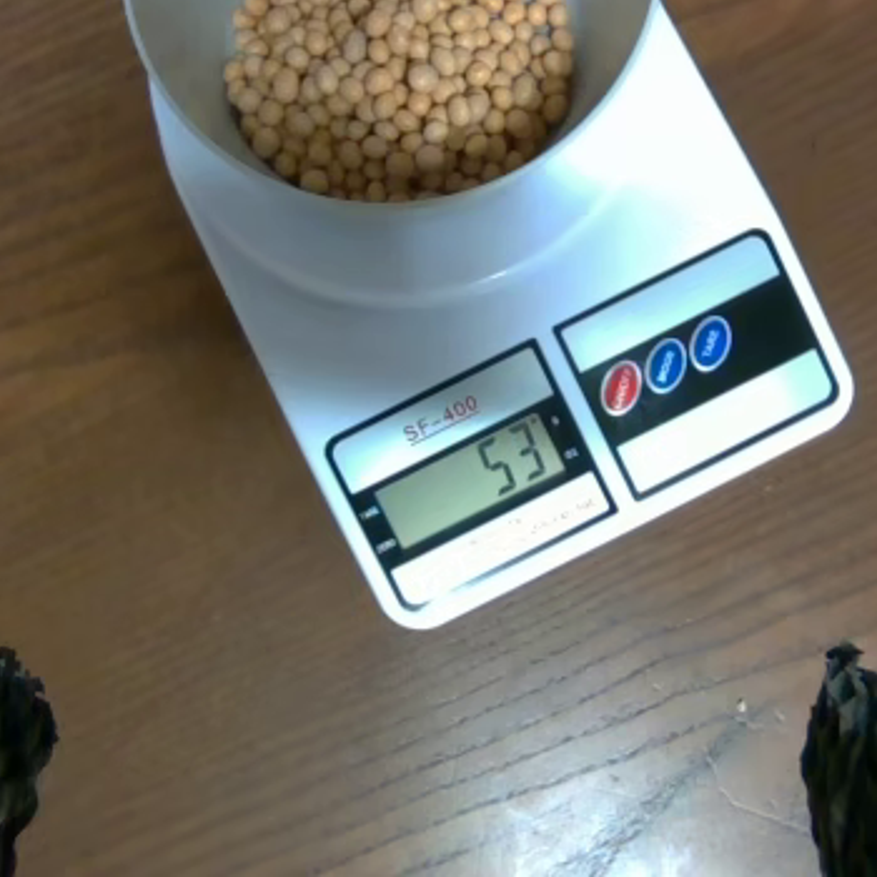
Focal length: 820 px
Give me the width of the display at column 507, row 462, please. 1.8 cm
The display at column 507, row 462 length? 5.1 cm
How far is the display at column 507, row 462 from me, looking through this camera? 23.2 cm
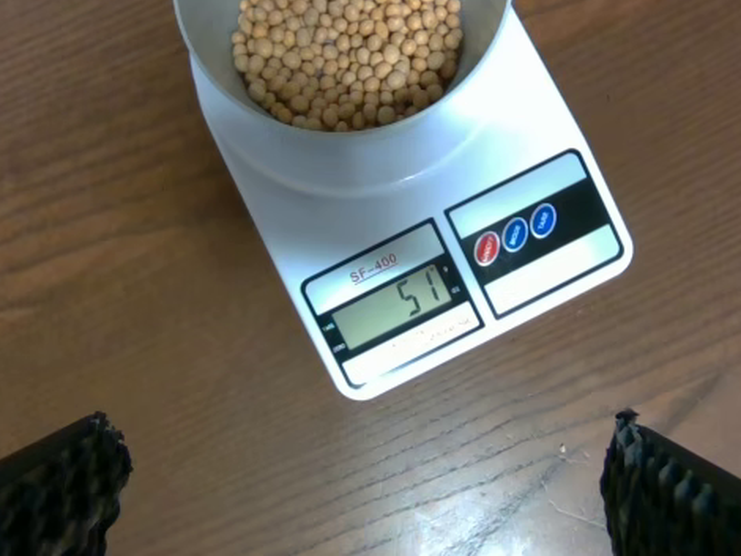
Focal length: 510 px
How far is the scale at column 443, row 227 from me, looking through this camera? 23.1 cm
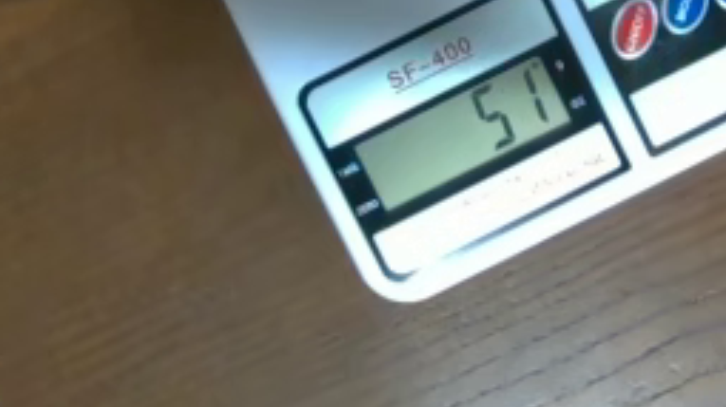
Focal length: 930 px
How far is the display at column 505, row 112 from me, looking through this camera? 23.3 cm
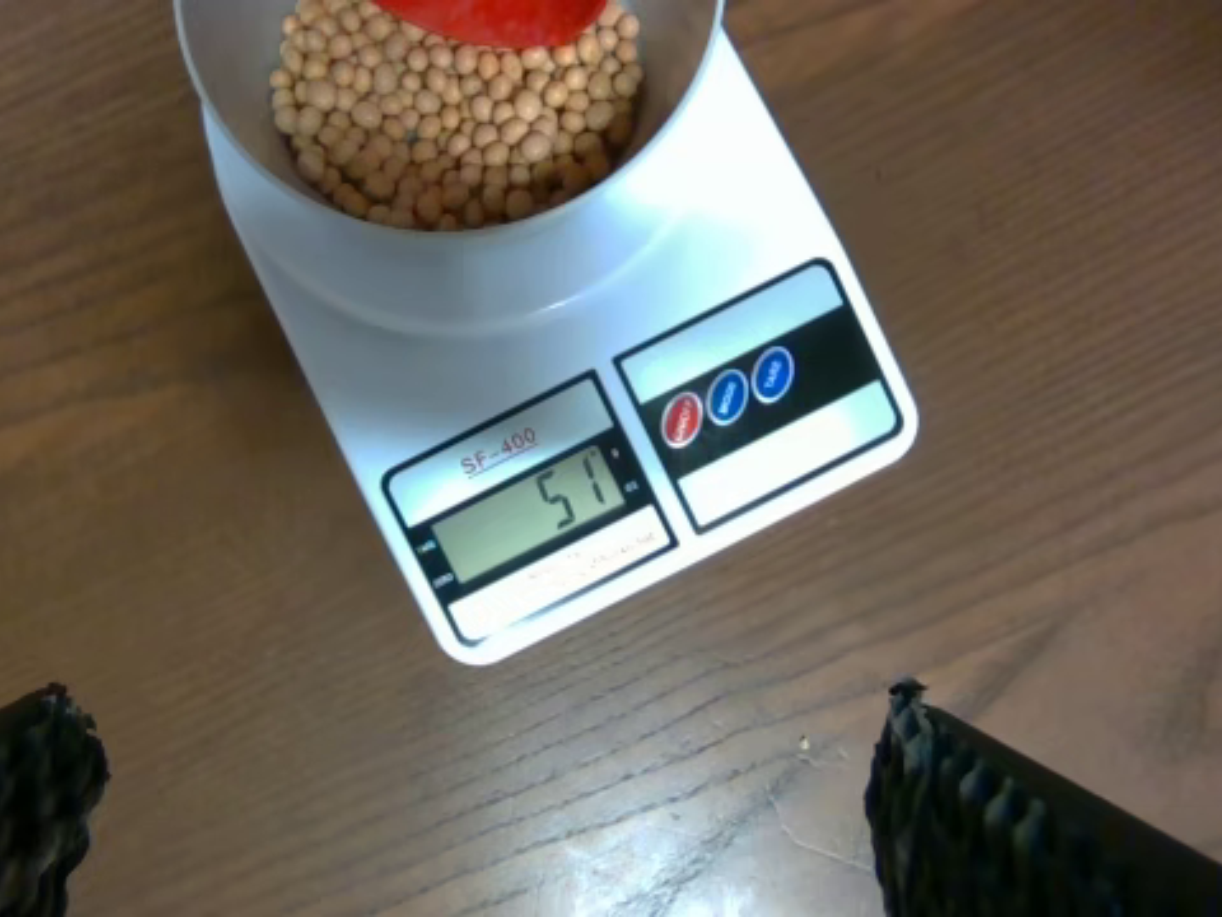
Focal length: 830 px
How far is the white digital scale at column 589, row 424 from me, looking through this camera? 23.2 cm
